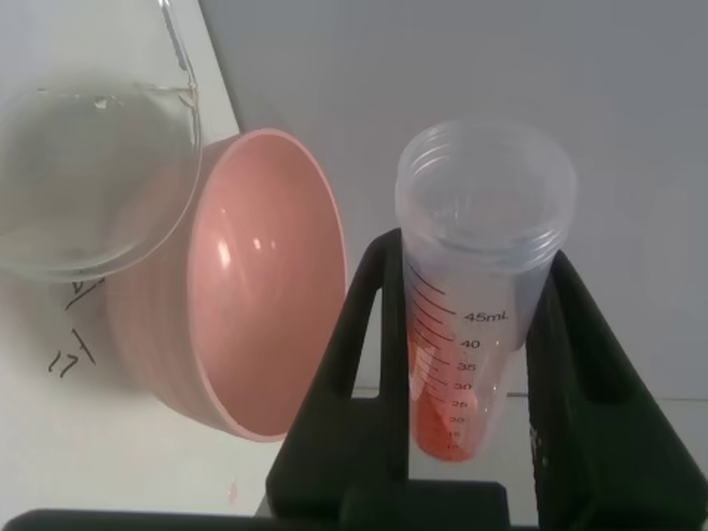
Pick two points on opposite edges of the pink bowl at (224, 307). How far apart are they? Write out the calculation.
True span ≈ 13.9 cm
Opposite edges: (173, 407), (297, 140)
Span in pixels = sqrt((297 - 173)^2 + (407 - 140)^2) = 294 px
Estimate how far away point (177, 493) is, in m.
0.26
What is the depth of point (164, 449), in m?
0.25
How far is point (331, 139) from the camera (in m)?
0.32
